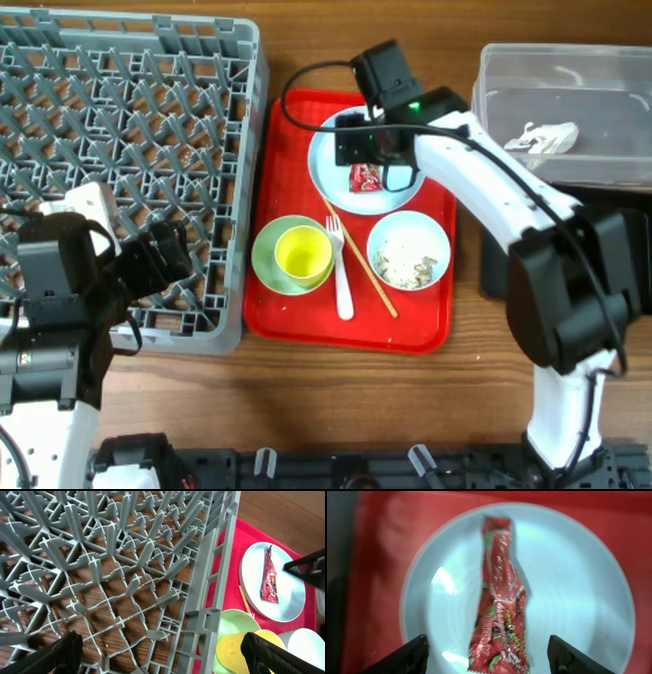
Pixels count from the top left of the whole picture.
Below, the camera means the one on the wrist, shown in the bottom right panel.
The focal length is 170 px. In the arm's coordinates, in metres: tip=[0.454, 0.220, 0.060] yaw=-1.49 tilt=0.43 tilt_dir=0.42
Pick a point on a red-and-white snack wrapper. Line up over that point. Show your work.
Red-and-white snack wrapper: pixel (499, 619)
Spot straight below the gripper: (495, 622)
Offset right in the picture ≈ 0.003 m
Offset up in the picture ≈ 0.004 m
Picture right, in the arm's axes = (cos(yaw), sin(yaw)) = (cos(-1.49), sin(-1.49)) = (0.081, -0.997)
Picture up, in the arm's axes = (-sin(yaw), cos(yaw)) = (0.997, 0.081)
Move = offset right · picture right + offset up · picture up = 0.003 · (0.081, -0.997) + 0.004 · (0.997, 0.081) = (0.004, -0.003) m
New position = tip + move = (0.454, 0.220) + (0.004, -0.003) = (0.458, 0.217) m
Length of the move = √(0.004² + (-0.003)²) = 0.005 m
Already lined up (within 0.02 m)? 0.005 < 0.02, so yes
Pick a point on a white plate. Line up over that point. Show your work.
White plate: pixel (570, 587)
Spot straight below the gripper: (495, 622)
Offset right in the picture ≈ 0.061 m
Offset up in the picture ≈ 0.030 m
Picture right, in the arm's axes = (cos(yaw), sin(yaw)) = (cos(-1.49), sin(-1.49)) = (0.081, -0.997)
Picture up, in the arm's axes = (-sin(yaw), cos(yaw)) = (0.997, 0.081)
Move = offset right · picture right + offset up · picture up = 0.061 · (0.081, -0.997) + 0.030 · (0.997, 0.081) = (0.035, -0.058) m
New position = tip + move = (0.454, 0.220) + (0.035, -0.058) = (0.489, 0.162) m
Length of the move = √(0.035² + (-0.058)²) = 0.068 m
Already lined up (within 0.02 m)? 0.068 ≥ 0.02, so no
